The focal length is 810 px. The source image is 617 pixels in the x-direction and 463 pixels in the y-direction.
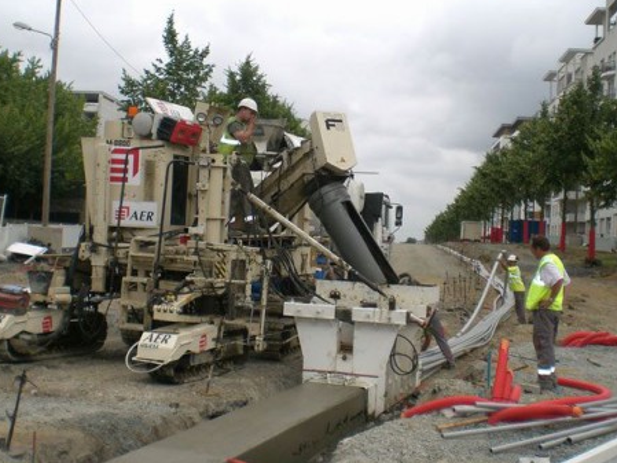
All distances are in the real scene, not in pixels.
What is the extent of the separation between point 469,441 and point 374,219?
943 cm

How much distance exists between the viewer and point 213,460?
217 inches

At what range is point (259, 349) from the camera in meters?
9.66

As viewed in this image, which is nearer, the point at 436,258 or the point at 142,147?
the point at 142,147

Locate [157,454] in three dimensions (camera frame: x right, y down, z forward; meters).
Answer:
(-1.06, 1.56, 5.66)

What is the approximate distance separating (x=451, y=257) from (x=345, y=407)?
32623 millimetres

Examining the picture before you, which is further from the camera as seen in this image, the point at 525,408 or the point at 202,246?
the point at 202,246

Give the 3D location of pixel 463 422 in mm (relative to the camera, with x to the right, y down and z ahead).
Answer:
(1271, 1564, 6625)

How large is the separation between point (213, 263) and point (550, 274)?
374cm

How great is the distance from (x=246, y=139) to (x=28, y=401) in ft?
14.1

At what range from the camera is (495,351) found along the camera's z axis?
1287 cm

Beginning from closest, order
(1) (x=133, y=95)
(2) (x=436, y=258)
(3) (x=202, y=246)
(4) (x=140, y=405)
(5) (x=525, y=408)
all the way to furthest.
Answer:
(5) (x=525, y=408) → (4) (x=140, y=405) → (3) (x=202, y=246) → (1) (x=133, y=95) → (2) (x=436, y=258)

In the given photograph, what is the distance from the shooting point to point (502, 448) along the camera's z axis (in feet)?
19.2

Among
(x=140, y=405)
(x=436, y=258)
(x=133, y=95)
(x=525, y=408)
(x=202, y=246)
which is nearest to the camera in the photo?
(x=525, y=408)

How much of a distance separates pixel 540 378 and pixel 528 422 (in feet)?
7.57

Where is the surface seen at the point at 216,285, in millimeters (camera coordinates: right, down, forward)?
(-1059, 616, 9266)

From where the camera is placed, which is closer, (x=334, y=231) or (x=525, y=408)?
(x=525, y=408)

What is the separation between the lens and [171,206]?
32.1 ft

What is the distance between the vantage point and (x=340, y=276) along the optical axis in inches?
406

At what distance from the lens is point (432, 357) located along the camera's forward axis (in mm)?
10539

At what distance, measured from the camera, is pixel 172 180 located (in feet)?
32.0

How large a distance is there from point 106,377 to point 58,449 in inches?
114

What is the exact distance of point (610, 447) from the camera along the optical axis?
382 centimetres
